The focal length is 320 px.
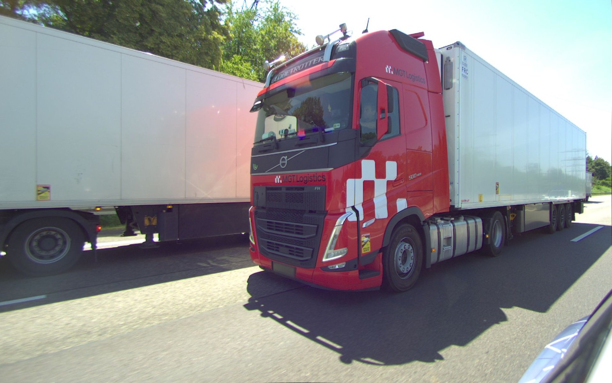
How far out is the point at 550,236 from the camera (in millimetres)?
9595

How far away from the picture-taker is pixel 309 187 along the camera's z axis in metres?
5.03

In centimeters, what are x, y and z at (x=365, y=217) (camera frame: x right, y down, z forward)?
(83, 37, 414)

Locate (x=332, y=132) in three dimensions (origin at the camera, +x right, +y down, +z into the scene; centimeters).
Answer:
(45, -77, 454)

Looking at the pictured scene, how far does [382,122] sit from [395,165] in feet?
2.19

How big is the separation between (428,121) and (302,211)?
2.46 m

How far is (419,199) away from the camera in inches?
190

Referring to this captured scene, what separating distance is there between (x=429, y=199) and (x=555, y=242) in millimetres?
6039

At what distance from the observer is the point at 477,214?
653cm

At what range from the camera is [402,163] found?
4.58 m

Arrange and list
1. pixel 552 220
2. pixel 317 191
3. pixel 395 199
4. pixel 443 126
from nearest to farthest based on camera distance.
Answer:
1. pixel 395 199
2. pixel 317 191
3. pixel 443 126
4. pixel 552 220

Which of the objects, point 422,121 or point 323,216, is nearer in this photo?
point 323,216

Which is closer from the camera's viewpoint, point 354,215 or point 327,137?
point 354,215

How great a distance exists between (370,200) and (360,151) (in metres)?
0.64

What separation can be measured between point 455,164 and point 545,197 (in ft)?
19.4

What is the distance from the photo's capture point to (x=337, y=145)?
4.49 m

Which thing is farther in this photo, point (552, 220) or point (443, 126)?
point (552, 220)

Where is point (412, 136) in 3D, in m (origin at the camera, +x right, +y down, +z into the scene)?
(1.66, -0.74, 4.75)

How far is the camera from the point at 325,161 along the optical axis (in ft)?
15.3

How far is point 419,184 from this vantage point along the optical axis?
4.89 m

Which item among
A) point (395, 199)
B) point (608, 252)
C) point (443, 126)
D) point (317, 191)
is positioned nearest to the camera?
point (395, 199)

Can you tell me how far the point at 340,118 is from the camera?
629 centimetres

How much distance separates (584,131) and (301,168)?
14.6 m
